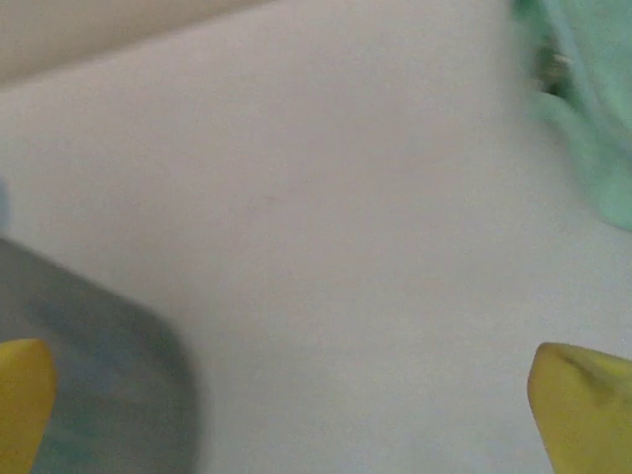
> What about the mint-green case @ <597, 4>, within 20 cm of the jaw tips? Return a boolean.
false
